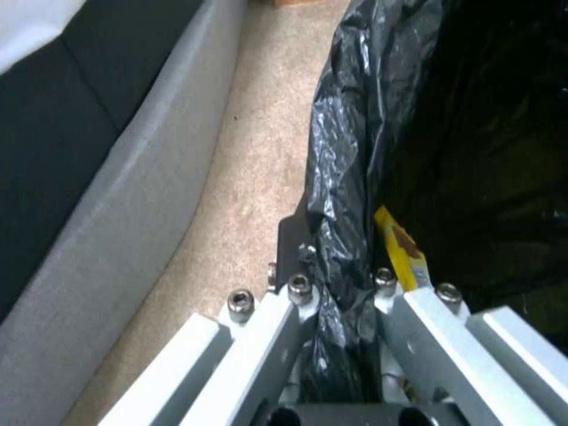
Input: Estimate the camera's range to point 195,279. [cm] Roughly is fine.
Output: 51 cm
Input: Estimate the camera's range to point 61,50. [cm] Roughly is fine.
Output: 34 cm
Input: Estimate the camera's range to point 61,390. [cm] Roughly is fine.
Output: 41 cm
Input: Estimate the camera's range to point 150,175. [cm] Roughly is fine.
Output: 45 cm
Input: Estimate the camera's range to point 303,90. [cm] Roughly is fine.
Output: 69 cm
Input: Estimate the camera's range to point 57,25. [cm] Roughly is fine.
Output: 31 cm
